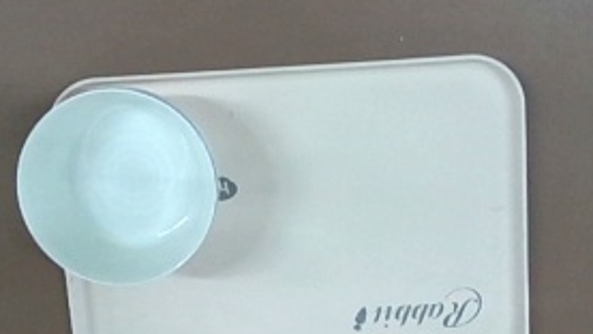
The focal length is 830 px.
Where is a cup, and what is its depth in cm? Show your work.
Location: (120, 185)
Edges: (45, 115), (189, 258)
Apparent span = √((189 - 45)² + (258 - 115)²) = 203 px
Physical span ≈ 12.2 cm
Distance = focal length · physical span / apparent span = 830 · 12.2 / 203 = 49.9 cm
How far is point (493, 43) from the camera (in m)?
0.532
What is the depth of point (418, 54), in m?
0.534
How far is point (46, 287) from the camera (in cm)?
56.7
